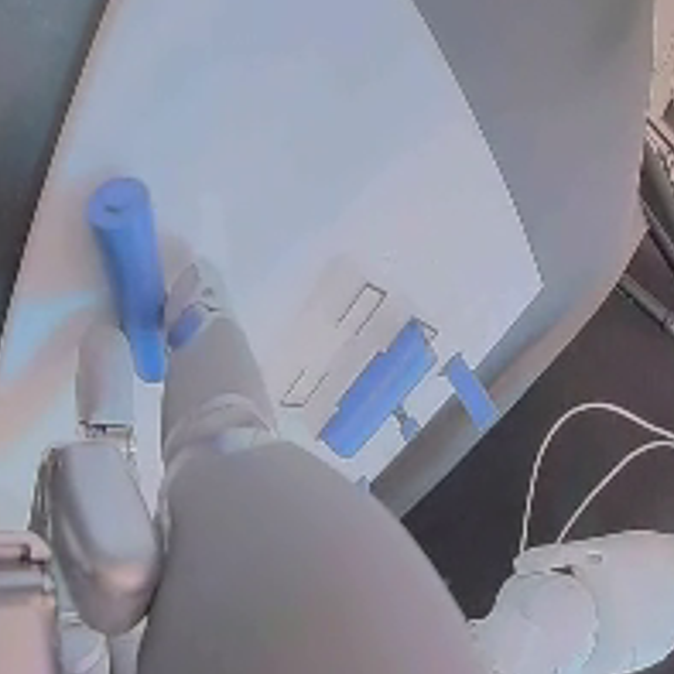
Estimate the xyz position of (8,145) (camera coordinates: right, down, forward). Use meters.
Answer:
(-0.062, -0.035, 0.077)

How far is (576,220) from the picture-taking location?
36.7 centimetres

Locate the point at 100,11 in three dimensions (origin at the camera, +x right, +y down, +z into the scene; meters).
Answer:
(-0.041, -0.054, 0.077)

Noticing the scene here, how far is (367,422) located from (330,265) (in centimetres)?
7.2

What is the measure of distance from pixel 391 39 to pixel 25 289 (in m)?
0.11

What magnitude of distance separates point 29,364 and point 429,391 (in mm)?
292

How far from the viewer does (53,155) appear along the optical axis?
0.09 meters

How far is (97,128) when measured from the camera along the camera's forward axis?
0.289ft

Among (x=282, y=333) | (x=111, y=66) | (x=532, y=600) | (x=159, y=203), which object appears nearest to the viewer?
(x=111, y=66)

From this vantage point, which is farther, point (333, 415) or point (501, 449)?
point (501, 449)

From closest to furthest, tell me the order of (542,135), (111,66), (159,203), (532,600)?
1. (111,66)
2. (159,203)
3. (542,135)
4. (532,600)

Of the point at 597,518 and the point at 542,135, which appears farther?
the point at 597,518

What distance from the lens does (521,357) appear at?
551 mm

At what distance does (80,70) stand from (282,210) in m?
0.07

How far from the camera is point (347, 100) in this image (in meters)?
0.13

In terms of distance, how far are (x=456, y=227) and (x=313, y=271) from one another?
3.58 inches

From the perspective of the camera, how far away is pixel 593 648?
14.35 inches

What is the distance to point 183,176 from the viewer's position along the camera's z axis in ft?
0.36

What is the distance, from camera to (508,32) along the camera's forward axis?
17.0 centimetres

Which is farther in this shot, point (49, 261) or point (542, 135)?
point (542, 135)

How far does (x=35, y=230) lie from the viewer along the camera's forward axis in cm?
8.9

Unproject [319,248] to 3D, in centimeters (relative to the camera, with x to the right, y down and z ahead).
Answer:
(-0.5, -2.5, 16.6)
